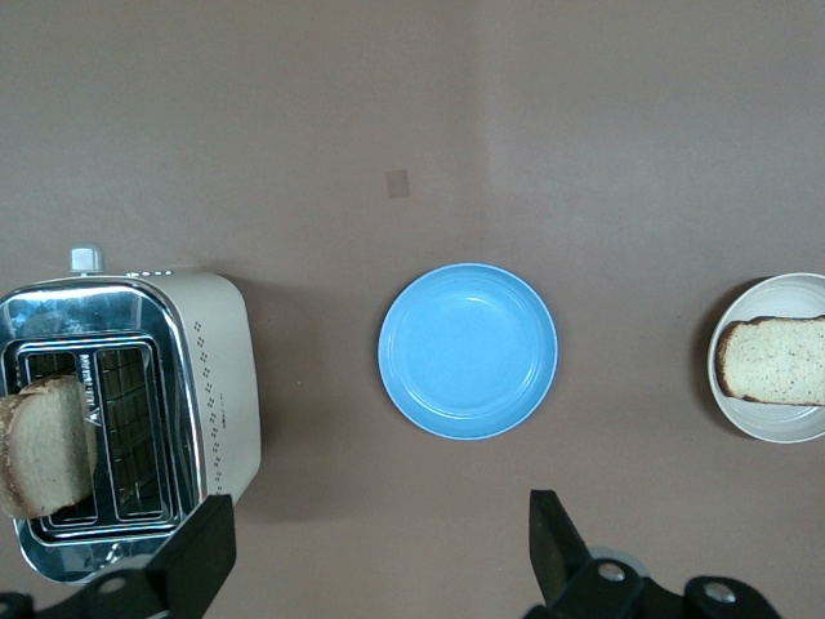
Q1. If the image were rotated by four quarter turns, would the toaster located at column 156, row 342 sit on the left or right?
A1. left

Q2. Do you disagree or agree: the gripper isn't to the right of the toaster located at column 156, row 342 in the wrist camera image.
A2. disagree

